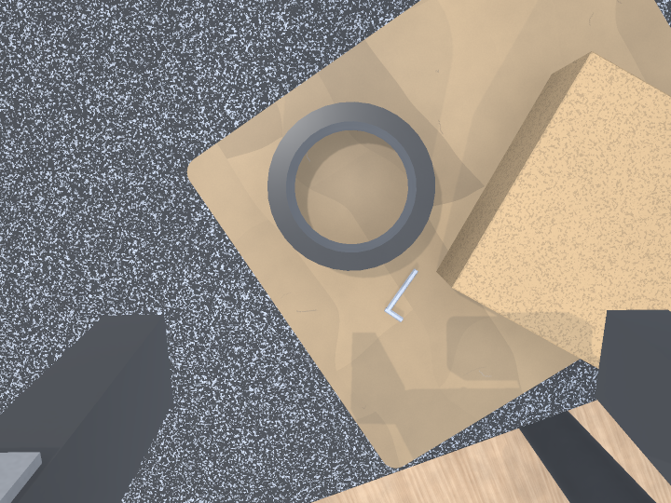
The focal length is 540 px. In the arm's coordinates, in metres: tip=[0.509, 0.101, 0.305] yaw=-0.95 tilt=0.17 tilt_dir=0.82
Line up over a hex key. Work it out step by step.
Hex key: at (399, 295)
Spot straight below the gripper: (363, 240)
Gap right in the image ≈ 0.023 m
Gap up in the image ≈ -0.038 m
Image right, in the arm's axes = (cos(yaw), sin(yaw)) = (cos(-0.95), sin(-0.95)) = (0.582, -0.813)
Image up, in the arm's axes = (-sin(yaw), cos(yaw)) = (0.813, 0.582)
Move = gap right × image right + gap up × image up = 0.023 × (0.582, -0.813) + (-0.038) × (0.813, 0.582) = (-0.018, -0.041) m
Target = tip + move = (0.509, 0.101) + (-0.018, -0.041) = (0.491, 0.060) m
Length of the move = √((-0.018)² + (-0.041)²) = 0.045 m
Lined up already (within 0.02 m)? 0.045 ≥ 0.02, so no
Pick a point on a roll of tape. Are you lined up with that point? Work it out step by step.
Roll of tape: at (322, 129)
Spot straight below the gripper: (363, 240)
Gap right in the image ≈ -0.025 m
Gap up in the image ≈ 0.070 m
Image right, in the arm's axes = (cos(yaw), sin(yaw)) = (cos(-0.95), sin(-0.95)) = (0.582, -0.813)
Image up, in the arm's axes = (-sin(yaw), cos(yaw)) = (0.813, 0.582)
Move = gap right × image right + gap up × image up = -0.025 × (0.582, -0.813) + 0.070 × (0.813, 0.582) = (0.042, 0.061) m
Target = tip + move = (0.509, 0.101) + (0.042, 0.061) = (0.551, 0.162) m
Length of the move = √(0.042² + 0.061²) = 0.074 m
Lined up (within 0.02 m)? 0.074 ≥ 0.02, so no
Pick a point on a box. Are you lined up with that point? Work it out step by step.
Box: at (575, 210)
Spot straight below the gripper: (363, 240)
Gap right in the image ≈ 0.116 m
Gap up in the image ≈ 0.021 m
Image right, in the arm's axes = (cos(yaw), sin(yaw)) = (cos(-0.95), sin(-0.95)) = (0.582, -0.813)
Image up, in the arm's axes = (-sin(yaw), cos(yaw)) = (0.813, 0.582)
Move = gap right × image right + gap up × image up = 0.116 × (0.582, -0.813) + 0.021 × (0.813, 0.582) = (0.085, -0.082) m
Target = tip + move = (0.509, 0.101) + (0.085, -0.082) = (0.594, 0.019) m
Length of the move = √(0.085² + (-0.082)²) = 0.118 m
Lined up (within 0.02 m)? 0.118 ≥ 0.02, so no
